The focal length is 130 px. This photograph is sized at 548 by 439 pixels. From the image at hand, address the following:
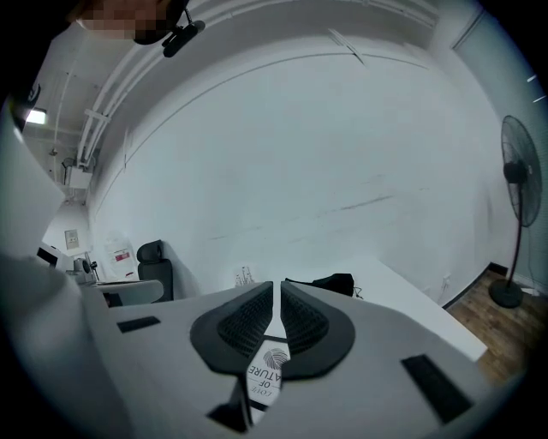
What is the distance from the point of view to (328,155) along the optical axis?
1.905 ft

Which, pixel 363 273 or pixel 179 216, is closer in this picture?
pixel 363 273

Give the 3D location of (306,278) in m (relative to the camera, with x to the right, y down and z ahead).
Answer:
(0.168, 0.318, 0.637)

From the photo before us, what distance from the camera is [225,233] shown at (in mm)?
720

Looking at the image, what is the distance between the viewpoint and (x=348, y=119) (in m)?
0.537

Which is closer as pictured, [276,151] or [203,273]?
[276,151]

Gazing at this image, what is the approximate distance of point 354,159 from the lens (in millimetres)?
555

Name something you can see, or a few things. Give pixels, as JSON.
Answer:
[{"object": "pedestal fan", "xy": [515, 172]}]

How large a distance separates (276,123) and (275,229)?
0.576m

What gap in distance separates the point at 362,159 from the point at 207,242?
0.996 meters

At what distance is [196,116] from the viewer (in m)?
0.707

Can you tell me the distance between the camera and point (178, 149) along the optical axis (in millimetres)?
751

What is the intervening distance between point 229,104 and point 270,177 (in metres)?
0.597

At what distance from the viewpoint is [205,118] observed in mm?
693

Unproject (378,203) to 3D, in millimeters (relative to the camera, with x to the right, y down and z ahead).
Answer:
(530, -74, 547)

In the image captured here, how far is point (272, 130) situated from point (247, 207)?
44.1 centimetres

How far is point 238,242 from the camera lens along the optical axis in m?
0.708
